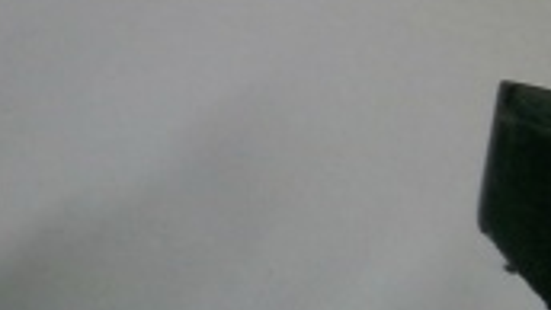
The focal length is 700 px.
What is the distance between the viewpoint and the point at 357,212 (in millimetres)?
160

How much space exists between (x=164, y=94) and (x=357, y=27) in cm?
5.9

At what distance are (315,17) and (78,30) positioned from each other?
0.206 feet

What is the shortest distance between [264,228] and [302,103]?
35 millimetres

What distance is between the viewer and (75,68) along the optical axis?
154 millimetres

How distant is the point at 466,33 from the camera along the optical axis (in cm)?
20.0

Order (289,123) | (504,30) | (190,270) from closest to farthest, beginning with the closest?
1. (190,270)
2. (289,123)
3. (504,30)

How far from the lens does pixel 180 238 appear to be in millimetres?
144

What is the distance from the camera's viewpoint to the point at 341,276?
5.96 inches

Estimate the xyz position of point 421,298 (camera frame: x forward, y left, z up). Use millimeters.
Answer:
(155, -28, -29)

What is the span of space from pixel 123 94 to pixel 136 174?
20mm

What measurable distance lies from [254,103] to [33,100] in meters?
0.051

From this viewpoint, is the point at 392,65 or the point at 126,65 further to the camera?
the point at 392,65

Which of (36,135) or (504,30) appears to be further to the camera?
(504,30)

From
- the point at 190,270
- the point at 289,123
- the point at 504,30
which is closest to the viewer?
the point at 190,270

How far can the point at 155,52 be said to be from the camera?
0.538 ft

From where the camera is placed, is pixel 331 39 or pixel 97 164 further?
pixel 331 39

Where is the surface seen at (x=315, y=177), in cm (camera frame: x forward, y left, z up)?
(16.1, -0.8, -0.5)

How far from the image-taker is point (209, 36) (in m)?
0.172

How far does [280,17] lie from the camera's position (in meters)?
0.182

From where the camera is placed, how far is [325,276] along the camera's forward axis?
150mm

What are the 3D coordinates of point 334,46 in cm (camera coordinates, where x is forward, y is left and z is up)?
(18.3, -1.5, 2.8)

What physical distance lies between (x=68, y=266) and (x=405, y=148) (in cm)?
8.4
